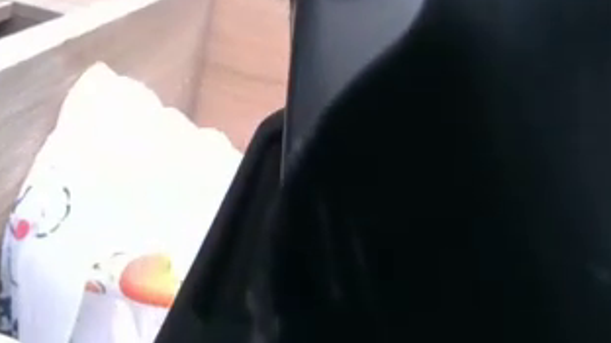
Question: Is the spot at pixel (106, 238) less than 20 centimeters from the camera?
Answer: no

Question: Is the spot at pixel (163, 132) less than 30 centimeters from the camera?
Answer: no

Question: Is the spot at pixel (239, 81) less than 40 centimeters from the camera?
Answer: no

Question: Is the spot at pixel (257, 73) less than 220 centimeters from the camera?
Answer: yes

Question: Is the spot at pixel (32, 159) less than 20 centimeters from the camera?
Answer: no

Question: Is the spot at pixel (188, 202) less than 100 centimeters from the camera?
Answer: yes

